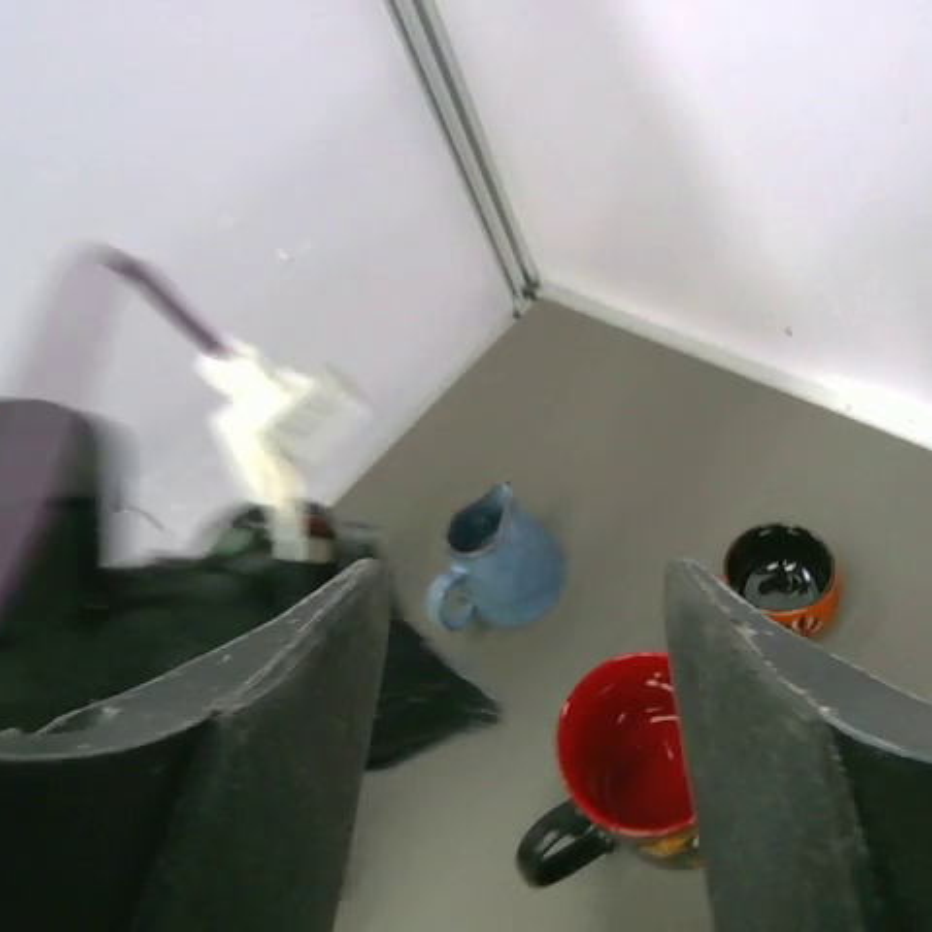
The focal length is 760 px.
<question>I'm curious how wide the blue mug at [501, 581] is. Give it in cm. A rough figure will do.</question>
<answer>The blue mug at [501, 581]: about 11 centimetres.</answer>
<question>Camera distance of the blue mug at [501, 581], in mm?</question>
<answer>I'd estimate 581 millimetres.</answer>
